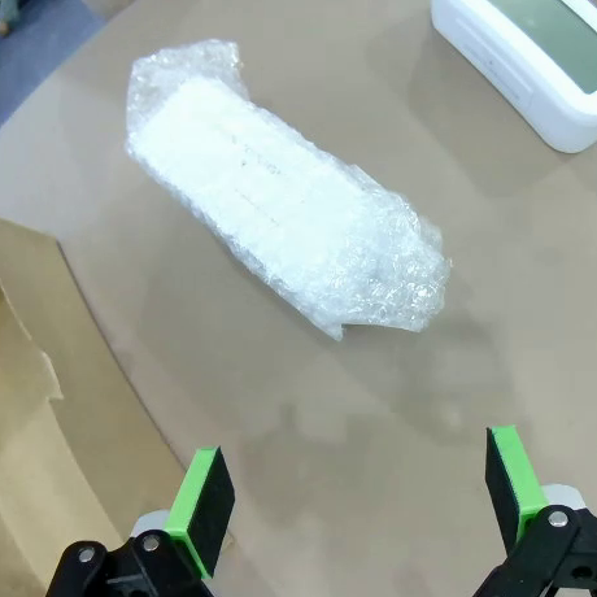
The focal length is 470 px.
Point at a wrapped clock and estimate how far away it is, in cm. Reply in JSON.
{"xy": [275, 197], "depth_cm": 18.3}
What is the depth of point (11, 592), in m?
0.235
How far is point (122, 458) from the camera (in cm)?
21.3
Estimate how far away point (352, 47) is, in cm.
27.0
